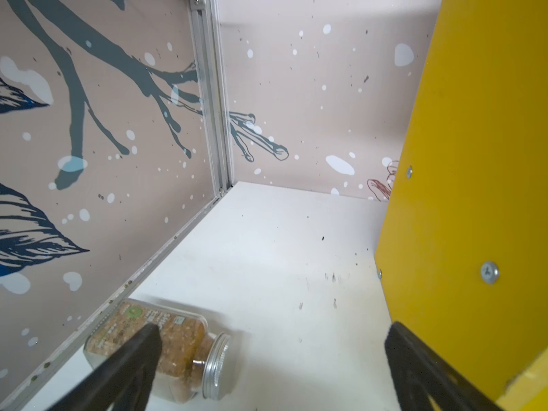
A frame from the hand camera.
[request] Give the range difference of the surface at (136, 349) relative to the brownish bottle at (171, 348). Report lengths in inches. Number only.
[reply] -4.0
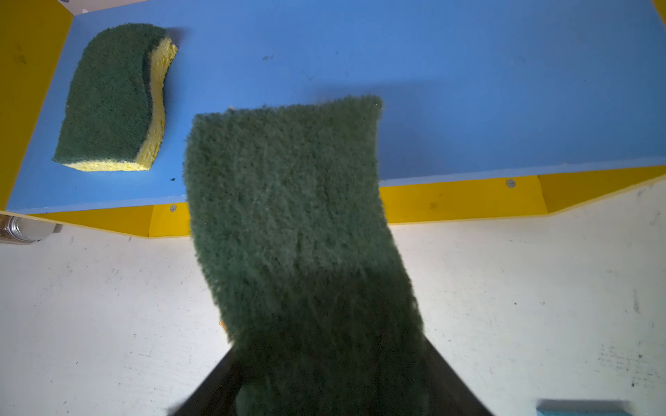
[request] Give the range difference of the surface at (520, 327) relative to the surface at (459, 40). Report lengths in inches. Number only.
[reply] 2.7
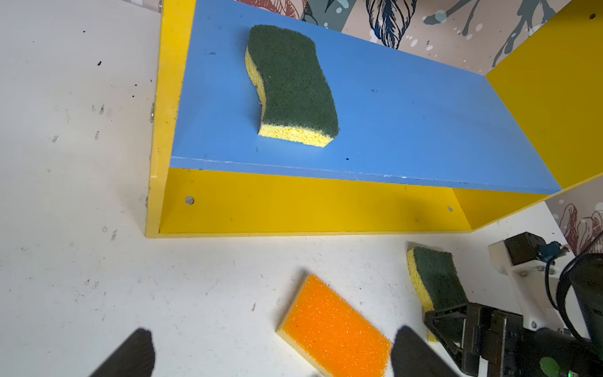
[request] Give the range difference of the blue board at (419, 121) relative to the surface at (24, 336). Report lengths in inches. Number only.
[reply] 5.3
